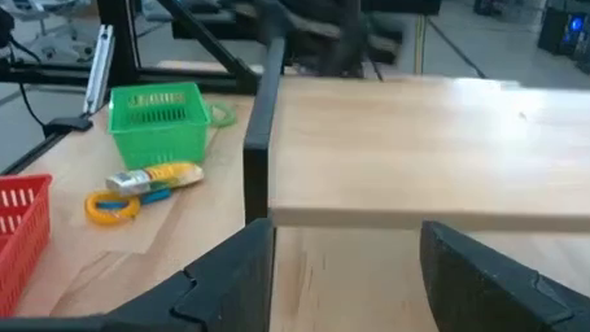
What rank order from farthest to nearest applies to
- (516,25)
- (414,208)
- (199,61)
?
(516,25), (199,61), (414,208)

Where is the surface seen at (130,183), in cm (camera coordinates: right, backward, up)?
(-16.5, -43.1, -1.8)

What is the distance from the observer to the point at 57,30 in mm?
3525

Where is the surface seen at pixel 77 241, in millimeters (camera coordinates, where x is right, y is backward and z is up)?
(-201, -396, -70)

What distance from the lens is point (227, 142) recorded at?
58.3 centimetres

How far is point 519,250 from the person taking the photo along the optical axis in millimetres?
395

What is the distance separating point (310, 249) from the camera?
1.290 ft

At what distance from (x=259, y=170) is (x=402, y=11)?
1.013 metres

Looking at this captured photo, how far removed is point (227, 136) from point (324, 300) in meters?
0.318

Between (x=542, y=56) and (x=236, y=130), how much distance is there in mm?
4388

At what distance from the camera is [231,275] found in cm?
7.3

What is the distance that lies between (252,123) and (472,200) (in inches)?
4.50

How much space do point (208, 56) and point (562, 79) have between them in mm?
3479

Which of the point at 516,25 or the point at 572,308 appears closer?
the point at 572,308

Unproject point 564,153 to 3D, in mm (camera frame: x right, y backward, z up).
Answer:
(167, -250, 8)

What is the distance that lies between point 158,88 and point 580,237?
1.789ft

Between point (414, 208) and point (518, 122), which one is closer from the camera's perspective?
point (414, 208)

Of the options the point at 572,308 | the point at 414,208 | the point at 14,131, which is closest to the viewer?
the point at 572,308

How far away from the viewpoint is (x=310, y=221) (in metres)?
0.198

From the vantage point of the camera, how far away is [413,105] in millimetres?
313

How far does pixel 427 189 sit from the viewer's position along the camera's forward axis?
0.692 ft

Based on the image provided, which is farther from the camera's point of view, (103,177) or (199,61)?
(199,61)

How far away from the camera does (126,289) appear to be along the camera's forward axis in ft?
1.137
